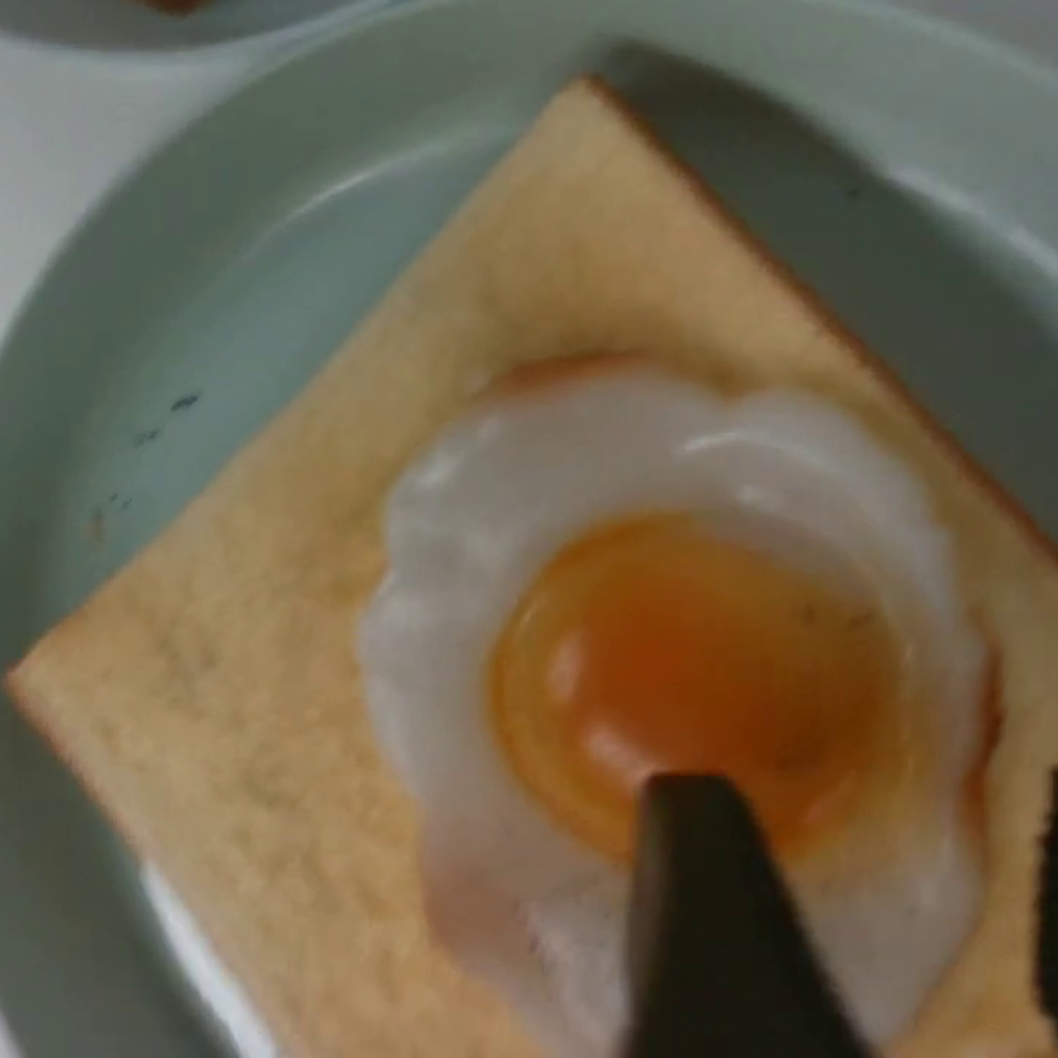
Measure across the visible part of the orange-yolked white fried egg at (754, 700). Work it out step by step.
True span ≈ 6.9 cm
Endpoints: (370, 713), (987, 693)
Span in pixels = √((987 − 370)² + (713 − 693)²) = 617 px
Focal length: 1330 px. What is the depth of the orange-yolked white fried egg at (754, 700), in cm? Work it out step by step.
Distance from the camera = focal length × true span ÷ span in pixels = 1330 × 6.9 ÷ 617 = 14.9 cm
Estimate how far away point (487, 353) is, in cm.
15.4
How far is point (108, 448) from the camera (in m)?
0.197
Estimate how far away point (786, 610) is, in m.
0.140
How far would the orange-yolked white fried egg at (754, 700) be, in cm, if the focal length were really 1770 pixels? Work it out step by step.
Distance from the camera = focal length × true span ÷ span in pixels = 1770 × 6.9 ÷ 617 = 19.8 cm
